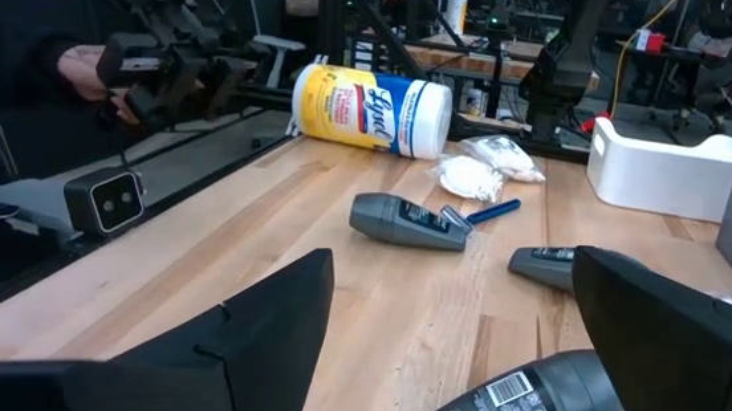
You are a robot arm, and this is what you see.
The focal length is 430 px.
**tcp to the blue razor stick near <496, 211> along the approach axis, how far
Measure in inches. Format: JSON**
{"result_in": 14.0}

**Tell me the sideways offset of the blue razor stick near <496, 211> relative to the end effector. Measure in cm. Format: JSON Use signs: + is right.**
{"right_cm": 7.4}

